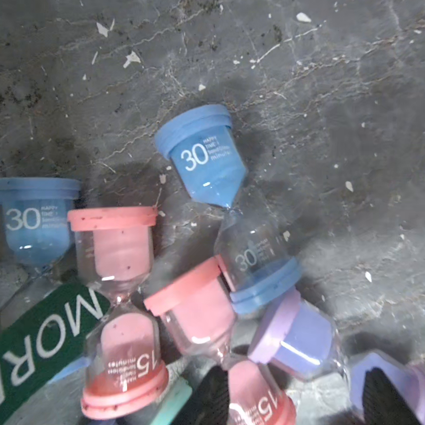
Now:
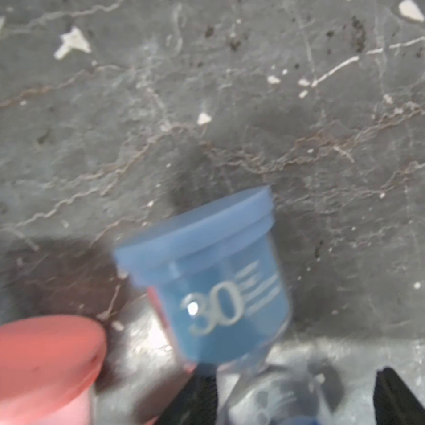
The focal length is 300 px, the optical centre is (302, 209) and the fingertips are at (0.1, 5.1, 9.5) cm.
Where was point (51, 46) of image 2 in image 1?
[121, 62]
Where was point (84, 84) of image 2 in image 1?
[138, 78]
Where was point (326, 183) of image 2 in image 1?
[272, 113]
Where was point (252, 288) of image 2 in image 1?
[213, 148]
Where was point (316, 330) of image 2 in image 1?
[279, 202]
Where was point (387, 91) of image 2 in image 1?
[298, 58]
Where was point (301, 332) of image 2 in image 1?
[271, 204]
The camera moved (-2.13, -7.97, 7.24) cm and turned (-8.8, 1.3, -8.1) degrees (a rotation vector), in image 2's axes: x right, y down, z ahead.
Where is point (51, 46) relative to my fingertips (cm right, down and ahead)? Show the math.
Match in image 1: (121, 62)
Lens distortion: small, but non-square pixels can throw off triangulation
Depth ~ 9.6 cm
Right of the camera ~ -8.0 cm
Down from the camera ~ -4.9 cm
From the fingertips = (right, down, depth) - fingertips = (-8.0, -4.9, 9.6) - (0.1, 5.1, 9.5) = (-8.1, -10.0, 0.1) cm
Would closing now pinch that exact spot? no
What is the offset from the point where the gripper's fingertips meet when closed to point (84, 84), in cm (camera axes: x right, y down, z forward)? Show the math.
Match in image 1: (138, 78)
Lens distortion: small, but non-square pixels can throw off triangulation
Depth ~ 9.8 cm
Right of the camera ~ -7.1 cm
Down from the camera ~ -3.8 cm
From the fingertips = (right, down, depth) - fingertips = (-7.1, -3.8, 9.8) - (0.1, 5.1, 9.5) = (-7.2, -8.9, 0.3) cm
Would closing now pinch that exact spot? no
